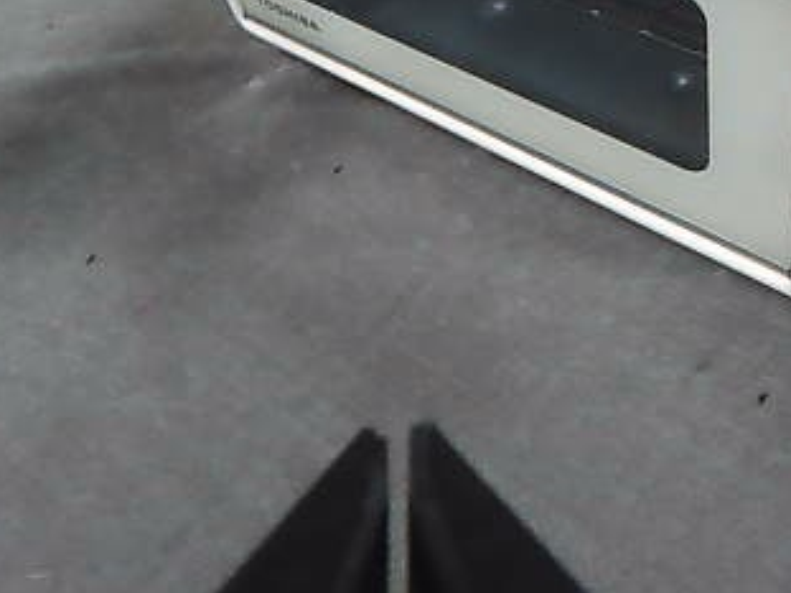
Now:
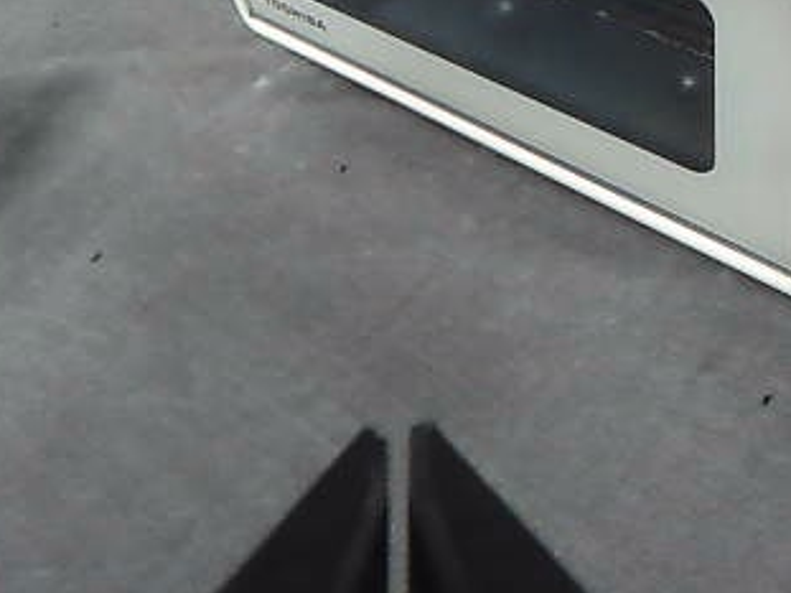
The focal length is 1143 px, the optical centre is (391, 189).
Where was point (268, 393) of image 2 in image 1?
[264, 394]
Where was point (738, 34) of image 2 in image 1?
[732, 33]
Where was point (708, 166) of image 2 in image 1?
[703, 165]
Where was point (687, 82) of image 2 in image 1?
[682, 81]
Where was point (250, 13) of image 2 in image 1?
[244, 15]
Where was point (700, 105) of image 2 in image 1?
[695, 104]
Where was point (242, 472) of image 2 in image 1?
[238, 474]
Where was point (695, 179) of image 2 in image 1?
[690, 178]
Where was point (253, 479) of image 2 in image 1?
[249, 481]
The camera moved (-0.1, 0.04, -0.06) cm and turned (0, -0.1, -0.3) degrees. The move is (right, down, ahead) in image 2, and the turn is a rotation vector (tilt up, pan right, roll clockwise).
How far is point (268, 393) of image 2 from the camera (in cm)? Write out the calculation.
Same point in image 1: (264, 394)
Lens distortion: small
Without the rotation = (264, 394) rotated by (0, 0.1, 0.3) degrees = (265, 393)
Disparity in x = 265 − 268 = -3 px, too small to triangulate
Depth by eye ≈ 47.1 cm
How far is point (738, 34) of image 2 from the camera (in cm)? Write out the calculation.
Same point in image 1: (732, 33)
Lens distortion: small
Without the rotation = (732, 33) rotated by (0, 0.1, 0.3) degrees = (735, 35)
Disparity in x = 735 − 738 = -3 px, too small to triangulate
Depth by eye ≈ 33.9 cm
